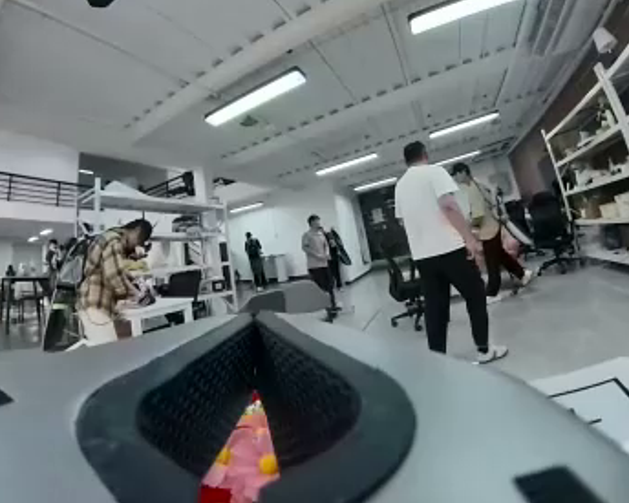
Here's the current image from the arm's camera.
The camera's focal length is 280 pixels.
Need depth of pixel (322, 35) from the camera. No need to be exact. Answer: Maybe 83in.
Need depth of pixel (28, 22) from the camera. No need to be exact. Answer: Maybe 35in.
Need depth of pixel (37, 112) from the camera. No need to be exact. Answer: Maybe 75in.
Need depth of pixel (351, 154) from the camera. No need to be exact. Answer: Maybe 216in.
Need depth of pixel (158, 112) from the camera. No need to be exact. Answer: Maybe 103in.
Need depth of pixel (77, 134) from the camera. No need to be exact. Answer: Maybe 104in.
